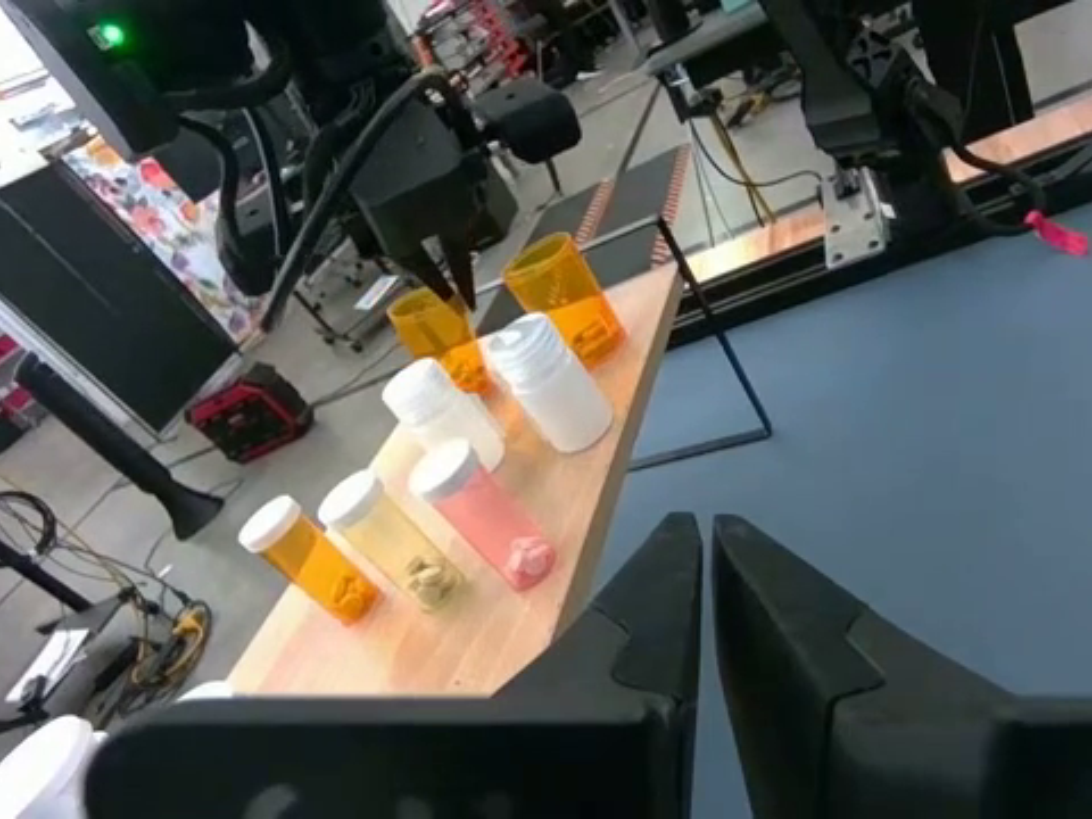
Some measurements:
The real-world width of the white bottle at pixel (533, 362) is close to 3.3cm.
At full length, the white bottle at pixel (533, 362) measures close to 6.5cm.
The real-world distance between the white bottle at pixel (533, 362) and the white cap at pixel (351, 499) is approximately 9.5cm.
